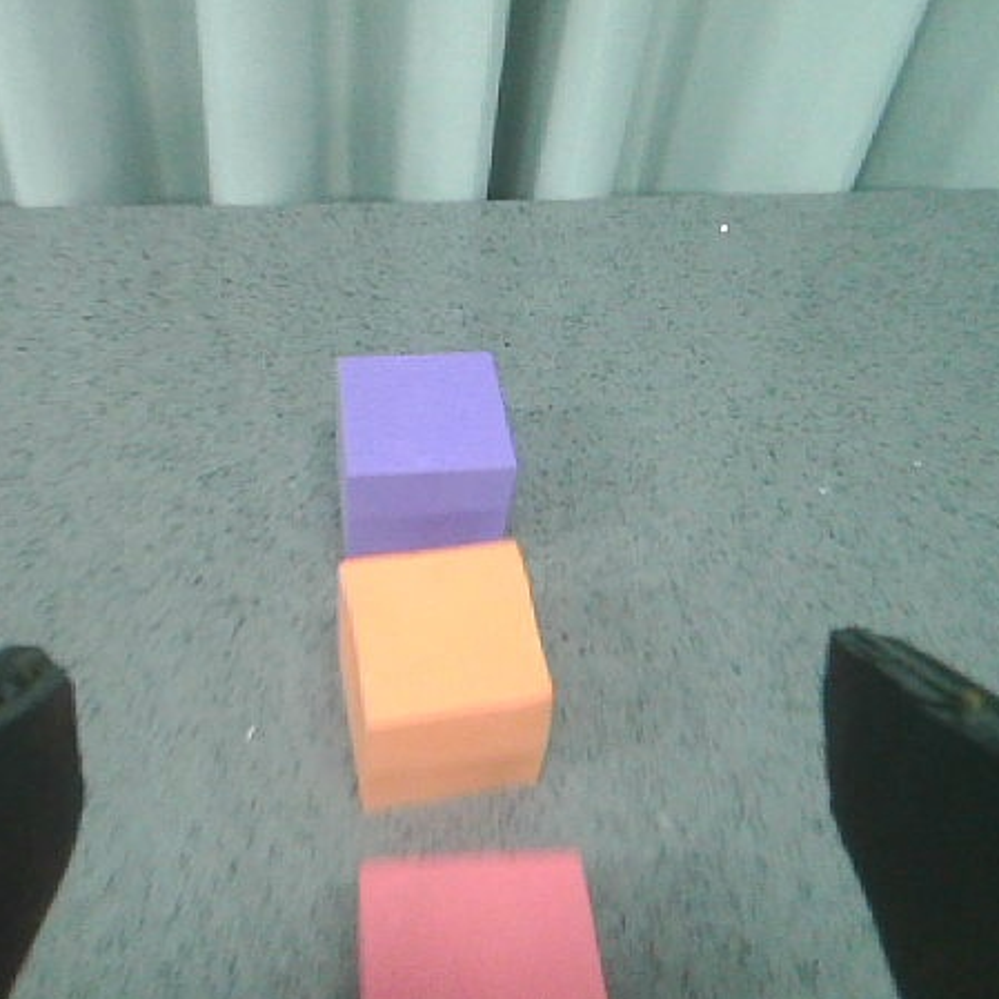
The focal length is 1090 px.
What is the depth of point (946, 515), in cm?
45.4
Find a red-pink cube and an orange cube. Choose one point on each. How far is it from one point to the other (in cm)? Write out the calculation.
Red-pink cube: pixel (477, 944), depth ≈ 27.0 cm
Orange cube: pixel (448, 679), depth ≈ 31.6 cm
Gap in the image plane ≈ 5.6 cm
Depth gap = 31.6 − 27.0 = 4.6 cm
Total distance = √(gap in the image plane² + depth gap²) = √(5.6² + 4.6²) = 7.2 cm
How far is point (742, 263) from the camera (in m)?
0.55
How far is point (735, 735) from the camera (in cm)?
38.0
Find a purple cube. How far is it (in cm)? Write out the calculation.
Location: (428, 466)
Opposite edges: (338, 456), (512, 449)
Size in the image = √((512 − 338)² + (456 − 449)²) = 174 px
Physical size ≈ 6.0 cm
Depth = focal length × physical size ÷ size in the image = 1090 × 6.0 ÷ 174 = 37.6 cm
